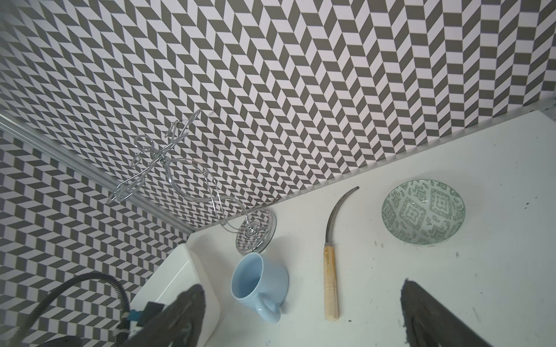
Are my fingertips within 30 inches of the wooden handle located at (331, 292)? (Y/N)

Y

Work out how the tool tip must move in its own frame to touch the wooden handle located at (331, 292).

right 3.0 inches, down 9.6 inches, forward 6.7 inches

